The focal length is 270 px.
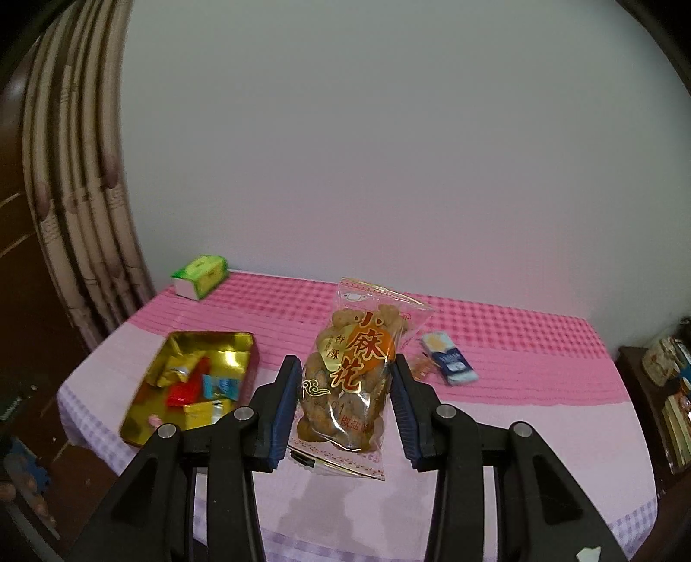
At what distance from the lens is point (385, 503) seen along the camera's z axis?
0.793 feet

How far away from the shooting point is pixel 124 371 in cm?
40.6

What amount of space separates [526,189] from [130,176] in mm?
1150

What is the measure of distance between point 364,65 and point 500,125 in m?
0.28

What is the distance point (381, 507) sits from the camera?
0.24 m

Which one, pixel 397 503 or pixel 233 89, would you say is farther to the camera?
pixel 233 89

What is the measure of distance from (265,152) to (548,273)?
0.69 m

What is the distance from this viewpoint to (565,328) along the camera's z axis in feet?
1.53

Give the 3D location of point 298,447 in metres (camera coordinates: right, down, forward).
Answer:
(-0.019, 0.065, 0.099)

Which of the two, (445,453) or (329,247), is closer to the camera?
(445,453)

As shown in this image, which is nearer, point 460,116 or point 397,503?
point 397,503

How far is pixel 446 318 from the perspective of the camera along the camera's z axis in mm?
533

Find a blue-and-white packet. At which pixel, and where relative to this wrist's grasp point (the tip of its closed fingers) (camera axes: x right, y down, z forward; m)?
(449, 363), offset (0.175, 0.079, 0.278)

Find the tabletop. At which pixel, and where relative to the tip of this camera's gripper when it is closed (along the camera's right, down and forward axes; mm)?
(518,415), offset (272, 153, 189)

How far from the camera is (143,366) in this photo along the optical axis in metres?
0.42

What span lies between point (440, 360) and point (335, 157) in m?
0.43

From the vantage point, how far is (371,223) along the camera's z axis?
0.54 m

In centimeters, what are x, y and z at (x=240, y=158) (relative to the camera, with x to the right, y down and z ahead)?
(-24.1, -31.5, 53.1)

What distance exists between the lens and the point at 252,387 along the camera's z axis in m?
0.40
